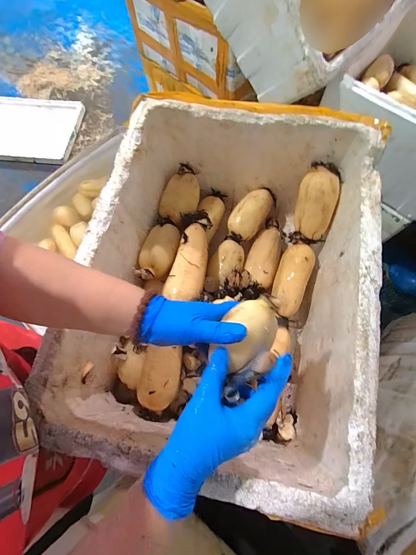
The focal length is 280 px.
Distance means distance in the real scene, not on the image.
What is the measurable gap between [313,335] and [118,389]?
429mm

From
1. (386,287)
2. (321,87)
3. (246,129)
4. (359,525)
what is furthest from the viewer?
(386,287)

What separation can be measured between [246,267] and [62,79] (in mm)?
2277

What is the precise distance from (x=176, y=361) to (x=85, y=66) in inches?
95.86

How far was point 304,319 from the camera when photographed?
64.9 cm

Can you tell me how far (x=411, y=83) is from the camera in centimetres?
94.4

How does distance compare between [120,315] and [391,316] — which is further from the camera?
[391,316]

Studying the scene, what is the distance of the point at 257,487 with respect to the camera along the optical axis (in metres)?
0.318

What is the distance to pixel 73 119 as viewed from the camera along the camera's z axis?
1892mm

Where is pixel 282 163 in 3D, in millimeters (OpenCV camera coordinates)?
(158, -243, 588)

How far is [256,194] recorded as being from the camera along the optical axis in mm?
649

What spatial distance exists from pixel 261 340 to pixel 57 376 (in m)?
0.293

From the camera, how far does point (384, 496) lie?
0.527 metres

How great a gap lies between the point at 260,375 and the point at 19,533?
0.777ft

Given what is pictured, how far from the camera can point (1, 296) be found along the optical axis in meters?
0.303

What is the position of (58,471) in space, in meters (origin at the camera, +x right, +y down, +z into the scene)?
(-0.226, 0.295, 0.419)

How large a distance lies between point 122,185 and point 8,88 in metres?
2.449

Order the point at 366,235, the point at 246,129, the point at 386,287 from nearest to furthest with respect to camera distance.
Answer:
the point at 366,235
the point at 246,129
the point at 386,287

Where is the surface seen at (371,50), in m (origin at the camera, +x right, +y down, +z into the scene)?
(0.494, -0.687, 0.835)

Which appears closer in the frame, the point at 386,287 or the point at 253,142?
the point at 253,142

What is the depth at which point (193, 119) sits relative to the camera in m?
0.532

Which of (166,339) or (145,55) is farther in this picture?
(145,55)

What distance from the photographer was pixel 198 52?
102.8 cm
